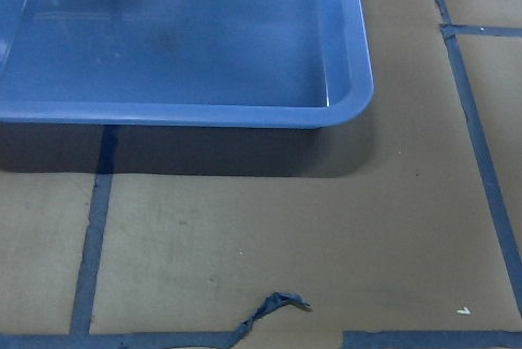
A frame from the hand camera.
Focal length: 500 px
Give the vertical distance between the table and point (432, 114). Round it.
0 inches.
